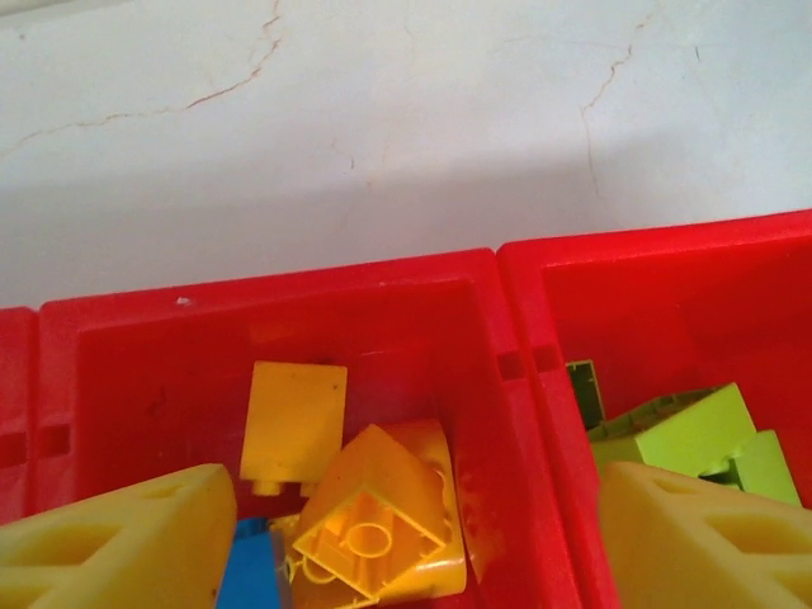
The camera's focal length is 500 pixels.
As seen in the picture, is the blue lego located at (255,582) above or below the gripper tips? below
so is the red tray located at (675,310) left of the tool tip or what no
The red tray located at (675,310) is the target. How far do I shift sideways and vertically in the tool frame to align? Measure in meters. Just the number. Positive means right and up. 0.118, -0.027
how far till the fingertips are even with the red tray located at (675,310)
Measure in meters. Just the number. 0.131
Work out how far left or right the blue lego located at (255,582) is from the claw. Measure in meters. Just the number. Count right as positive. -0.041
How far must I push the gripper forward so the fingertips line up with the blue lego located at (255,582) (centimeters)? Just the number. 1.5
